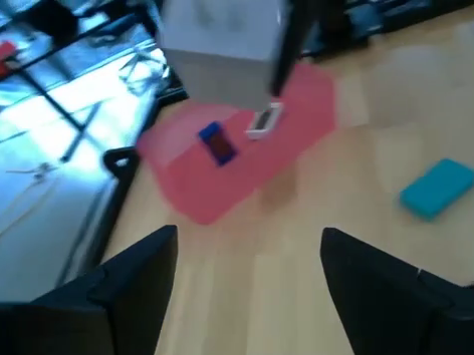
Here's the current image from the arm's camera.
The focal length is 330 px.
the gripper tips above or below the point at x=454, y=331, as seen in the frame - above
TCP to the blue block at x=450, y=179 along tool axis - 189 mm
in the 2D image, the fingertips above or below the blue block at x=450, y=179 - below
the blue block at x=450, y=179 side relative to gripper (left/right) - right
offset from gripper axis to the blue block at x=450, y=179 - right 207 mm, down 43 mm
